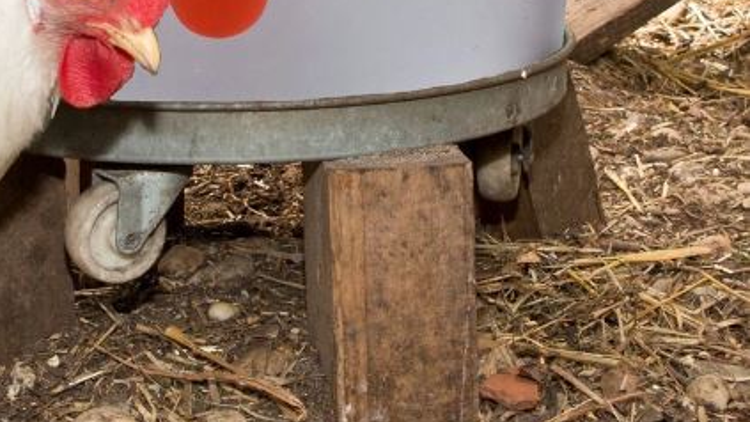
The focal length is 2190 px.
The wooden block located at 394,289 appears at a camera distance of 1143 millimetres.
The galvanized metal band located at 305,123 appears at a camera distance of 1129 millimetres.
